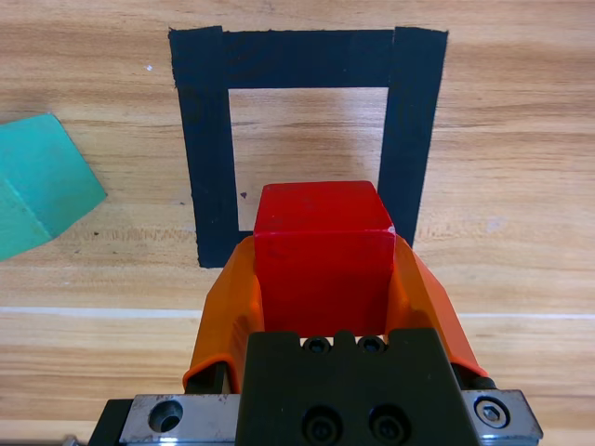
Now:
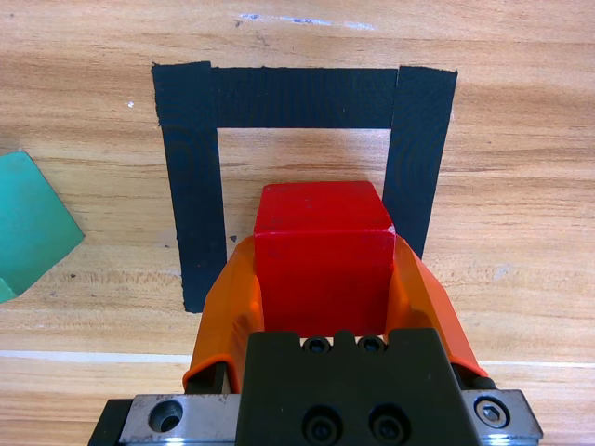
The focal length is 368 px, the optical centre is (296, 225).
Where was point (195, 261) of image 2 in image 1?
[209, 218]
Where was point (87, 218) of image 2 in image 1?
[109, 178]
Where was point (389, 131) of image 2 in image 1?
[386, 89]
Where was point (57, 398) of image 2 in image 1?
[81, 353]
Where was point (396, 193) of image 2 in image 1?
[394, 151]
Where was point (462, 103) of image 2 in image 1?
[453, 61]
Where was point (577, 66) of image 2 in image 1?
[560, 23]
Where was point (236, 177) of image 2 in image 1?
[246, 136]
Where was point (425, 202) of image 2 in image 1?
[421, 157]
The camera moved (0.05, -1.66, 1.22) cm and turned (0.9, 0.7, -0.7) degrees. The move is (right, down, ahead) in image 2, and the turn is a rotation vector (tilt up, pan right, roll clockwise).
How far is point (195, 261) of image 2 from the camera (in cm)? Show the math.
Same point in image 1: (209, 218)
Lens distortion: small
Corrected for the turn = (209, 218) rotated by (-0.9, -0.7, 0.7) degrees = (204, 223)
Shift in y = 223 − 261 = -38 px
Pixels from centre = 223 − 225 = -2 px
Depth = (focal length × move down − pixels from centre × move ahead) ÷ shift = (368 × (-1.66) − (-2) × 1.22) ÷ (-38) = (-610.88 − (-2.44)) ÷ (-38) = -608.44 ÷ (-38) = 16.0 cm
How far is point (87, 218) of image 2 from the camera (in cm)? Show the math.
Same point in image 1: (109, 178)
Lens distortion: small
Corrected for the turn = (109, 178) rotated by (-0.9, -0.7, 0.7) degrees = (104, 181)
Shift in y = 181 − 218 = -37 px
Pixels from centre = 181 − 225 = -44 px
Depth = (focal length × move down − pixels from centre × move ahead) ÷ shift = (368 × (-1.66) − (-44) × 1.22) ÷ (-37) = (-610.88 − (-53.68)) ÷ (-37) = -557.2 ÷ (-37) = 15.1 cm
